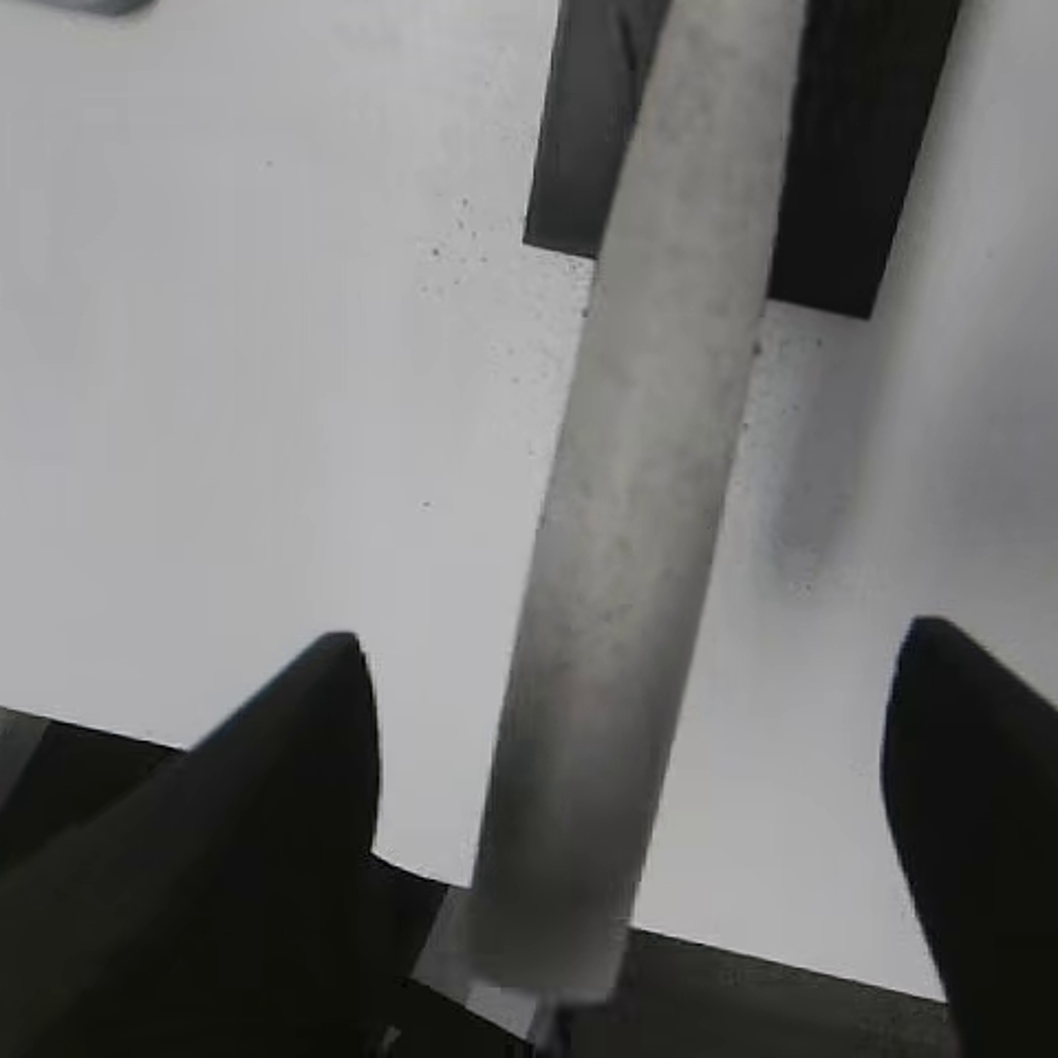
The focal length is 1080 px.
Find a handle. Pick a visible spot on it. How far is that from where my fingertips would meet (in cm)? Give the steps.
Where the fingertips would meet: pixel (635, 715), depth ~ 12.1 cm
Handle: pixel (642, 441), depth ~ 10.3 cm
Ahead = object depth - fingertip depth = 10.3 - 12.1 = -1.8 cm
Right of the fingertips ~ 0.1 cm
Down from the fingertips ~ -3.0 cm
Distance = sqrt(ahead**2 + right**2 + down**2) = sqrt((-1.8)**2 + 0.1**2 + (-3.0)**2) = 3.5 cm
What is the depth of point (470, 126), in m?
0.24
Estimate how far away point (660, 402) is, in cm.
10.2
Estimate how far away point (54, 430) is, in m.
0.27
